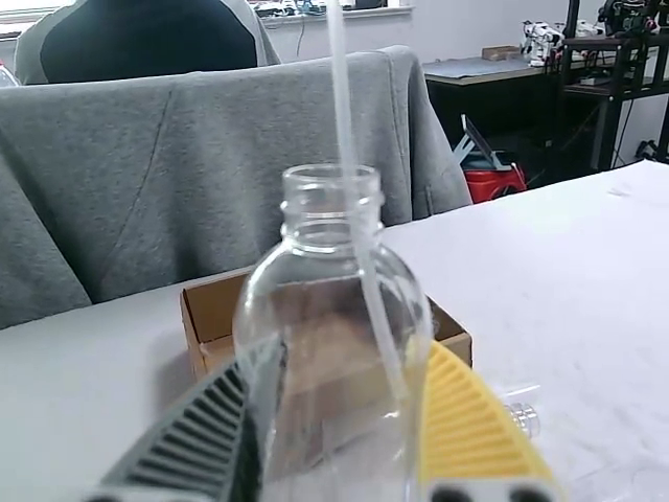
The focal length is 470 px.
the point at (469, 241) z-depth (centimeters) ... 50.6
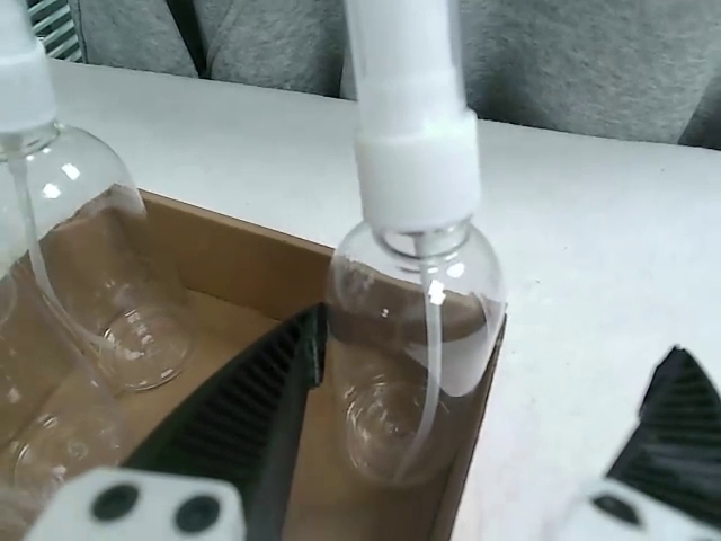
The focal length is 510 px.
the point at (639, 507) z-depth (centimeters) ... 7.0
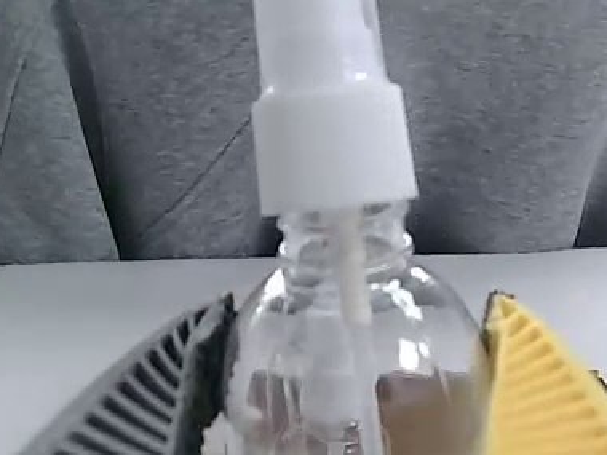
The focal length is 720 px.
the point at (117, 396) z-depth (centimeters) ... 10.0
